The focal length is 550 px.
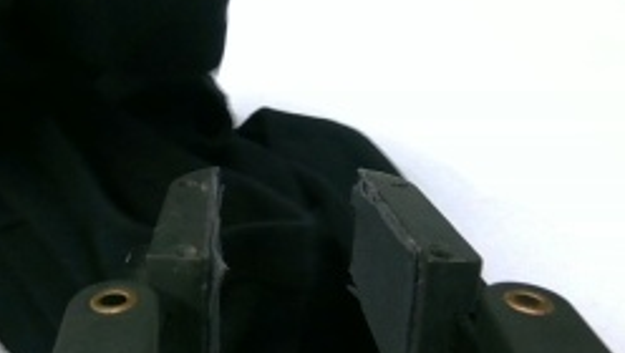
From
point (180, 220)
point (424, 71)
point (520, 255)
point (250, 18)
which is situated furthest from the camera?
point (250, 18)

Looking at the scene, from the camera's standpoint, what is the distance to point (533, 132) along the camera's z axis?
25.1 centimetres

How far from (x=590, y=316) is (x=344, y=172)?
3.78 inches

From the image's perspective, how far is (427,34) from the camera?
31.3 centimetres

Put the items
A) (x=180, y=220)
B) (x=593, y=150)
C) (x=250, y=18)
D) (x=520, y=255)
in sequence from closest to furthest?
(x=180, y=220), (x=520, y=255), (x=593, y=150), (x=250, y=18)

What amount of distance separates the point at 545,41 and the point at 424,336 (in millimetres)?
251

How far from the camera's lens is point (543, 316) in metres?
0.071

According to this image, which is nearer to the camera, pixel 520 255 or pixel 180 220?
pixel 180 220

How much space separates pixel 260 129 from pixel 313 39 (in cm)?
11.3

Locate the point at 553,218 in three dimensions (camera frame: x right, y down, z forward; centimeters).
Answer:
(9.0, 1.6, 22.1)

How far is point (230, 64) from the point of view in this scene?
330 mm

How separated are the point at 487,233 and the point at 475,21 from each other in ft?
0.465

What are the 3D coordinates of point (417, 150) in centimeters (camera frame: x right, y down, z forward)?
(4.6, -1.2, 25.6)

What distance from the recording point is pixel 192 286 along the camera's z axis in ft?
0.232

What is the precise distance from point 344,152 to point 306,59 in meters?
0.108

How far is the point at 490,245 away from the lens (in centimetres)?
21.7

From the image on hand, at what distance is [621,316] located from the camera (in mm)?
192

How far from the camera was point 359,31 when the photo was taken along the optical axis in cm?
32.7

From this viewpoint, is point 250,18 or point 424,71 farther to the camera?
point 250,18

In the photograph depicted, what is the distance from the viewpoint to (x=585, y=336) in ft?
0.221

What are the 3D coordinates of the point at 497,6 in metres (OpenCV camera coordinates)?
(0.100, -0.094, 0.317)
